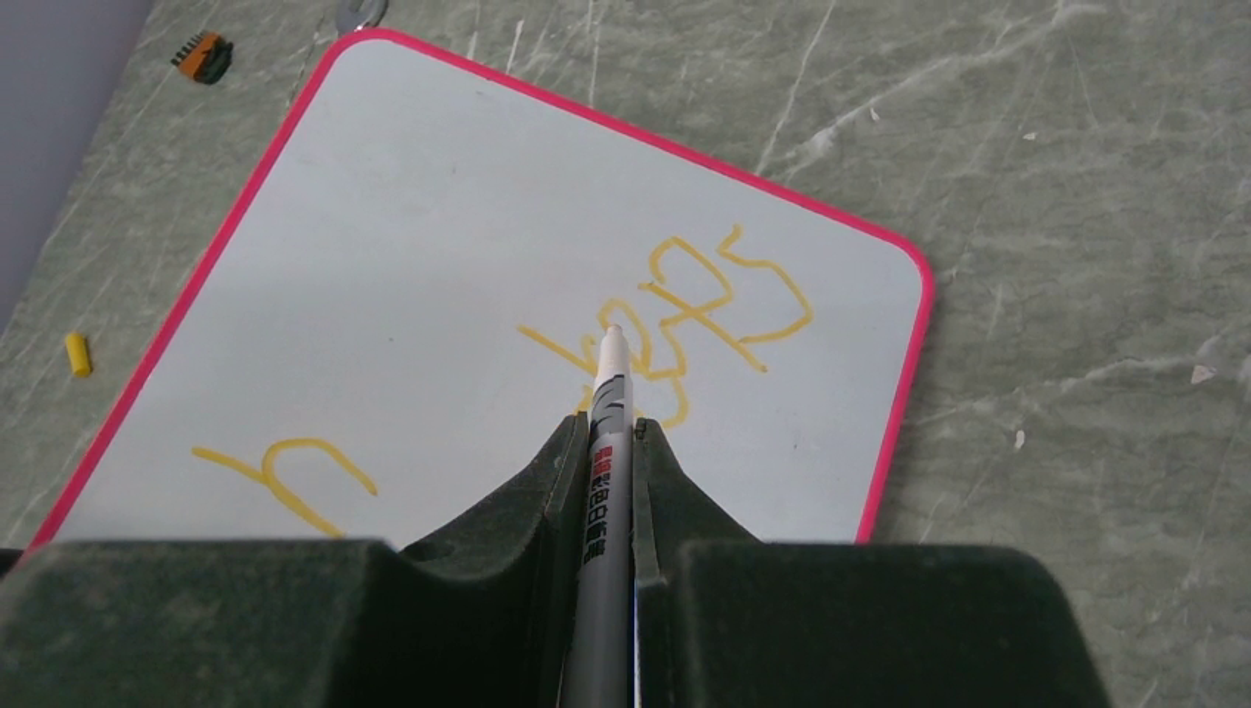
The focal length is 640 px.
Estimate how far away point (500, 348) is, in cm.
26.6
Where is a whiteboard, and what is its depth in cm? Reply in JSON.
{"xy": [462, 217], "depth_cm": 27.7}
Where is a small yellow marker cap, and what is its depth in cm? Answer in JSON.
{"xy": [75, 342], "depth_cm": 55.1}
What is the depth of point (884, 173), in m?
0.340
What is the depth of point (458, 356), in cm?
26.3
